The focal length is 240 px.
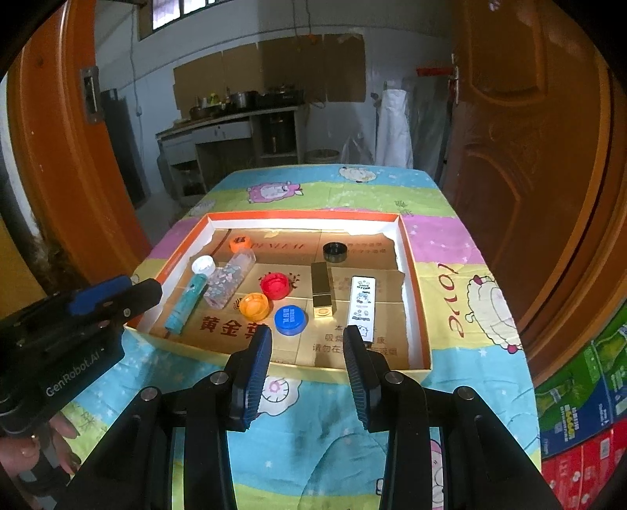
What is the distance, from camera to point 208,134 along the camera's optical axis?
1512 millimetres

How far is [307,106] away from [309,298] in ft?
6.544

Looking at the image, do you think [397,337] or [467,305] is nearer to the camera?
[397,337]

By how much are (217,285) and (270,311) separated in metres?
0.068

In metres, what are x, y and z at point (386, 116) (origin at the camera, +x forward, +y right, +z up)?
(1.178, 0.463, 0.904)

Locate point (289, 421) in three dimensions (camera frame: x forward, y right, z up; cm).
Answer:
(16.6, -1.6, -12.2)

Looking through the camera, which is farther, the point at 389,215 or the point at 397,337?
the point at 389,215

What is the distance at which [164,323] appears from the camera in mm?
231

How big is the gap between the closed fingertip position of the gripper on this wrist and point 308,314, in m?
0.114

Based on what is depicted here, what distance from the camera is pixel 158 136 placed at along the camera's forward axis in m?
1.512

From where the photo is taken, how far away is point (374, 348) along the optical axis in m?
0.209

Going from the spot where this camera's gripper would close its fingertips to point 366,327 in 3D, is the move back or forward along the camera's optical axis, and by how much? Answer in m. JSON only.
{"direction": "forward", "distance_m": 0.083}

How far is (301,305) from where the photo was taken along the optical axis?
251mm

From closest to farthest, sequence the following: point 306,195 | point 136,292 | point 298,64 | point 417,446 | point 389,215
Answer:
point 417,446 < point 136,292 < point 389,215 < point 306,195 < point 298,64

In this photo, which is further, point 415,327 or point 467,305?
point 467,305

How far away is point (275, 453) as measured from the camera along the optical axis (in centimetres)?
14.5

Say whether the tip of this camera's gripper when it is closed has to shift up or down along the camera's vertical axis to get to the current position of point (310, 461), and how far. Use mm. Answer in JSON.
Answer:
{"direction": "down", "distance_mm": 108}

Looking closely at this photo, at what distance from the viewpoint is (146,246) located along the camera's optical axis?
360 mm

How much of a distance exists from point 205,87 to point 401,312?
2.487 metres

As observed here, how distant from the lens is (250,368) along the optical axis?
0.084 meters

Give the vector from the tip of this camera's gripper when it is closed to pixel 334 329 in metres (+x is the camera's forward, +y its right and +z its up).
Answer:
(0.099, 0.023, -0.022)

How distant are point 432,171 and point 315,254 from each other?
137.3 centimetres

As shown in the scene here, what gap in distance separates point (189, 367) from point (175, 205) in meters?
2.301

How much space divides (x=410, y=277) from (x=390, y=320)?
5.3cm

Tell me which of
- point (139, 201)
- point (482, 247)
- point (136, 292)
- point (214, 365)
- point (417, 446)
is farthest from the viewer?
point (139, 201)

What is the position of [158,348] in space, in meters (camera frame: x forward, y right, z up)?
(0.218, -0.165, -0.088)

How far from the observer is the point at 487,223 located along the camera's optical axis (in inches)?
24.88
